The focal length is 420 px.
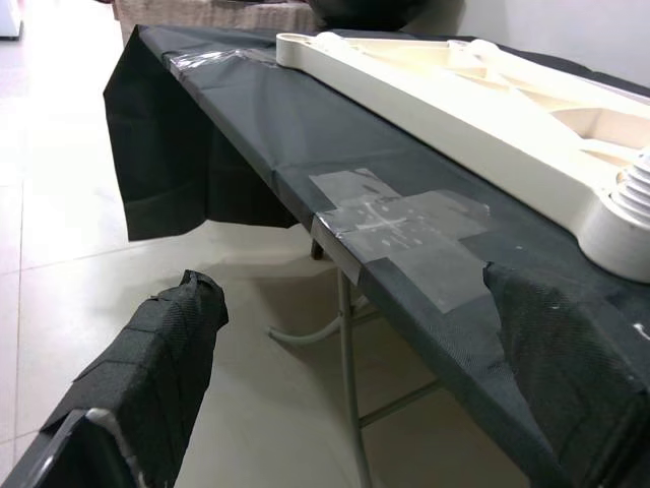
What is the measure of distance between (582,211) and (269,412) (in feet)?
2.524

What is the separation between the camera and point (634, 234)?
0.777 ft

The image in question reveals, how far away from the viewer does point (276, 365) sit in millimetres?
979

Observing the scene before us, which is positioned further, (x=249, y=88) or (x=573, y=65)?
(x=573, y=65)

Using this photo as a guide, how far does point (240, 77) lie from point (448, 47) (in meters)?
0.387

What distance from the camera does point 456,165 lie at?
14.59 inches

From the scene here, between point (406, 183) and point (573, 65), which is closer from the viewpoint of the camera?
point (406, 183)

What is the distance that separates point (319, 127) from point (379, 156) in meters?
0.076

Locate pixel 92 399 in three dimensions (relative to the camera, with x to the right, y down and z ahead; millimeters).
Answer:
(-36, 23, 62)

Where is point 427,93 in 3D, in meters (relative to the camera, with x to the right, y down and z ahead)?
(0.098, -0.154, 0.416)

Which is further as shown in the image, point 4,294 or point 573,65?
point 4,294

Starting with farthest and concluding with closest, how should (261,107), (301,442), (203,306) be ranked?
1. (301,442)
2. (261,107)
3. (203,306)

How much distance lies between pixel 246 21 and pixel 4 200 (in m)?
1.002

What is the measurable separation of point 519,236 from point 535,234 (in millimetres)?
15

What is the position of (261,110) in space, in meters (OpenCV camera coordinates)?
(-0.071, -0.140, 0.426)

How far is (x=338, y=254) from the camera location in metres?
0.259

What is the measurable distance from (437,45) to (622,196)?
54.2cm

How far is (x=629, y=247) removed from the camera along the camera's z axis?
24.1 centimetres

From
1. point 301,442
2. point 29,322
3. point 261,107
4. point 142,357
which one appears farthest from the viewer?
point 29,322

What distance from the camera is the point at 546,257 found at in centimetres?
26.5

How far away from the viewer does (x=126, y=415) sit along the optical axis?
0.203 feet

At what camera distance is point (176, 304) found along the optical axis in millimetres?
83

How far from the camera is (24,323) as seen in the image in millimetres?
994
